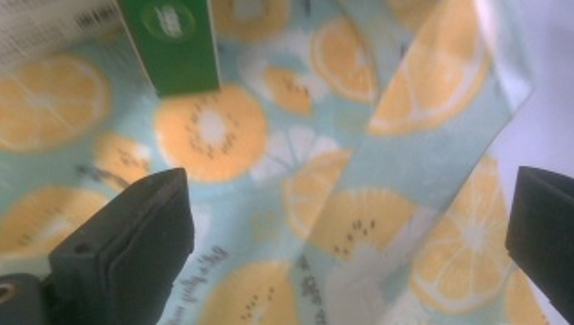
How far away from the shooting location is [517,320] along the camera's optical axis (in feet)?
0.475

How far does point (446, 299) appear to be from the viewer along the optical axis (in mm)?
146

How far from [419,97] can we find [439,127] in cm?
1.7

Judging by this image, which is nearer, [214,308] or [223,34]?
[214,308]

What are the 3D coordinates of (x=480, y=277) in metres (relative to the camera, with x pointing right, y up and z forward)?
(0.078, -0.046, 0.150)

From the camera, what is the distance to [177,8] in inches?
5.12

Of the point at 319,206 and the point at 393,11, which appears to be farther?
the point at 393,11

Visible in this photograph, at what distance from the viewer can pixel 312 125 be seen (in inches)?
6.69

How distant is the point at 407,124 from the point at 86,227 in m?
0.134

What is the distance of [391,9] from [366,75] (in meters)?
0.044

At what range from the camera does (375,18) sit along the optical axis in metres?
0.194

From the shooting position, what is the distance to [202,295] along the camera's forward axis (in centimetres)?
14.0

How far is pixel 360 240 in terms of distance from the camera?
0.151m

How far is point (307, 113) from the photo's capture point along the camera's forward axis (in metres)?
0.172

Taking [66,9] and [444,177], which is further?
[444,177]

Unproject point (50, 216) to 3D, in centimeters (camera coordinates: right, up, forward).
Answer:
(-8.6, -2.0, 14.7)

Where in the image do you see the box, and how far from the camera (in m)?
(161, 20), 0.133 m

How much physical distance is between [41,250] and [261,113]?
0.097m
